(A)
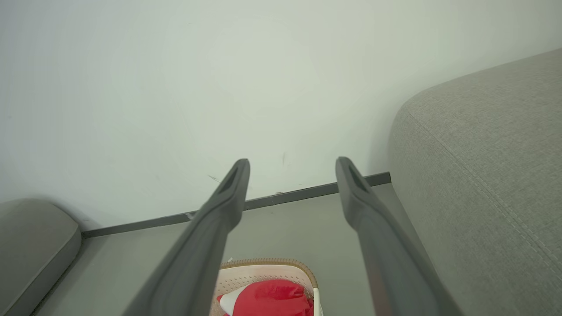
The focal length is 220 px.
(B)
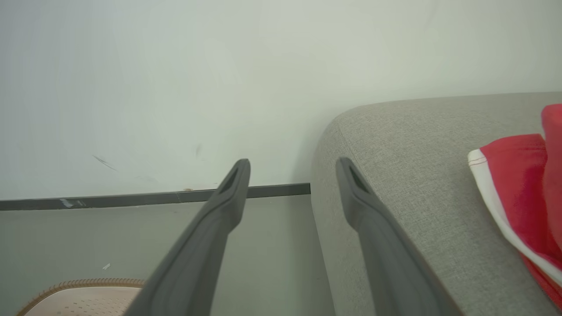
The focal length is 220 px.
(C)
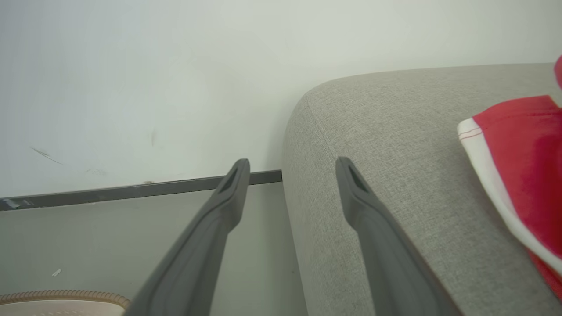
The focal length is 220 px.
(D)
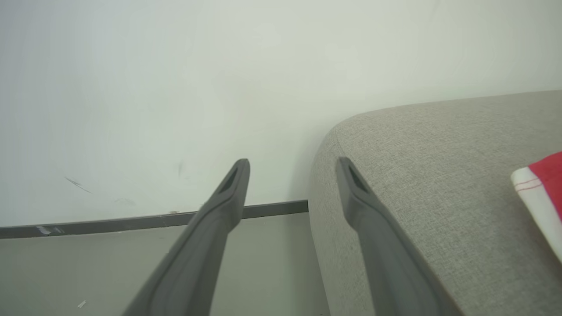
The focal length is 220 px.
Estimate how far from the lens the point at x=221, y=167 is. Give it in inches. 19.0 inches
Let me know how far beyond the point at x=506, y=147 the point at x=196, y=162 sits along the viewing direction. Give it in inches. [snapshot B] 15.2 inches
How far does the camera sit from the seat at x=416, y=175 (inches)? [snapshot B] 8.9 inches
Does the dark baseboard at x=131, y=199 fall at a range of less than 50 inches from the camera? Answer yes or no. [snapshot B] Yes
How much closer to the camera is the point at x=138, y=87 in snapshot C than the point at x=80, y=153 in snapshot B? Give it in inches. 5.3 inches
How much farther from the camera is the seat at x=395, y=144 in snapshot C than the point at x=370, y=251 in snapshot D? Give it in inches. 4.7 inches
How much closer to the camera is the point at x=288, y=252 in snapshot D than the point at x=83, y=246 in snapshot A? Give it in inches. 18.6 inches
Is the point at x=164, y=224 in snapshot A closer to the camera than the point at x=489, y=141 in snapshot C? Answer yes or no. No
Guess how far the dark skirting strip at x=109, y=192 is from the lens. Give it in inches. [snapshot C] 21.7 inches
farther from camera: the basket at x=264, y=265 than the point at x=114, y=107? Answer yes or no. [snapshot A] No
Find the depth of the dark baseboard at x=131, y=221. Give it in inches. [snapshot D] 22.2 inches
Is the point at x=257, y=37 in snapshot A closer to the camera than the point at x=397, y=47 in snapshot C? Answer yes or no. No
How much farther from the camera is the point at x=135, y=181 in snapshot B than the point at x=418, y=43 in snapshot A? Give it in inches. 6.0 inches
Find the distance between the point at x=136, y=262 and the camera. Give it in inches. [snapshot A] 30.9 inches
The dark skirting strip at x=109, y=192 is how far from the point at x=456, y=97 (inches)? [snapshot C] 28.7 inches
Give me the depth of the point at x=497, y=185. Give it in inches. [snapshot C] 4.7 inches
